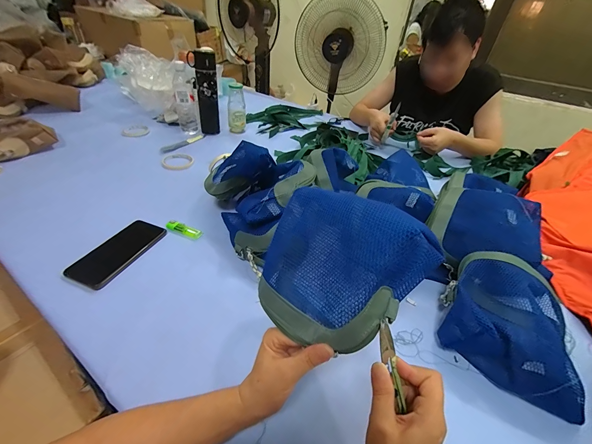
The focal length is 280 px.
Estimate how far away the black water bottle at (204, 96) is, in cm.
95.4
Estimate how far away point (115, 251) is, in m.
0.523
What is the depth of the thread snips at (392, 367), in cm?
27.9
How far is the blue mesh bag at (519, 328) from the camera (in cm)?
40.5
